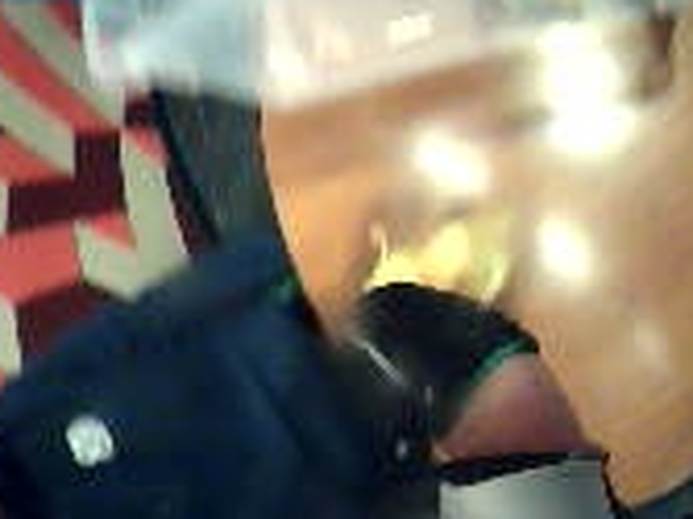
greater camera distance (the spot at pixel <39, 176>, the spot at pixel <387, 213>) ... the spot at pixel <39, 176>
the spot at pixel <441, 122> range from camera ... 21.6 cm
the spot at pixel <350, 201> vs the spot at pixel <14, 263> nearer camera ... the spot at pixel <350, 201>
